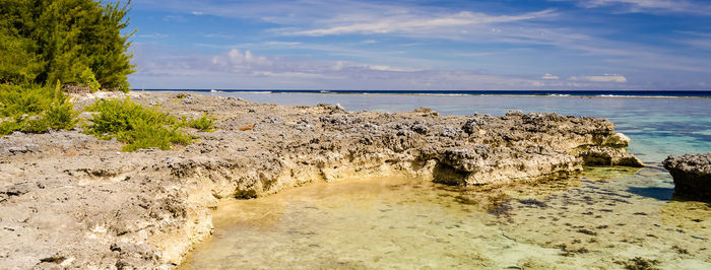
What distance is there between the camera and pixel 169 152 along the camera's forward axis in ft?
23.5

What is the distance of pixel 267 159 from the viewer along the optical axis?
24.6ft

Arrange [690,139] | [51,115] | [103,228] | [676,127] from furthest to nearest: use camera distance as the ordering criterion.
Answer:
[676,127] > [690,139] > [51,115] > [103,228]

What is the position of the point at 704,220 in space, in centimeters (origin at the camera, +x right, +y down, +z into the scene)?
(546, 134, 622)

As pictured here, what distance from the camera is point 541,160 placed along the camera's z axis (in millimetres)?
8961

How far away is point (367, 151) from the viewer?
880 cm

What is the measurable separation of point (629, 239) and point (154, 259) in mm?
5951

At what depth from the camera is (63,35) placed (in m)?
14.0

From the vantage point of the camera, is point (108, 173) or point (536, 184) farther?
point (536, 184)

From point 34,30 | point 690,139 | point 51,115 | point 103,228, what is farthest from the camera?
point 690,139

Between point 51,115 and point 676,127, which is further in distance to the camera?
point 676,127

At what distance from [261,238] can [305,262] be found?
3.19ft

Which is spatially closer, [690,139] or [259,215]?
[259,215]

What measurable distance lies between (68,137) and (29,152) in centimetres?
108

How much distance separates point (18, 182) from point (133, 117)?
12.9 feet

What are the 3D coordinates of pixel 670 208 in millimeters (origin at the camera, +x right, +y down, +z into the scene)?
(5462, 1275, 6891)

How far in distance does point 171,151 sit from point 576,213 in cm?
708

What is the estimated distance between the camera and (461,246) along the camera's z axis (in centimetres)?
516

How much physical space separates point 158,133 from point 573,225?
24.8ft

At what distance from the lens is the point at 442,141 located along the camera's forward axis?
946cm

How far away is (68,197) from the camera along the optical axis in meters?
4.57

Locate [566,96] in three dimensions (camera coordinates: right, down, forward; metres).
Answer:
(35.16, -6.35, 66.38)

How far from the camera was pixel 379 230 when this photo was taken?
566 cm
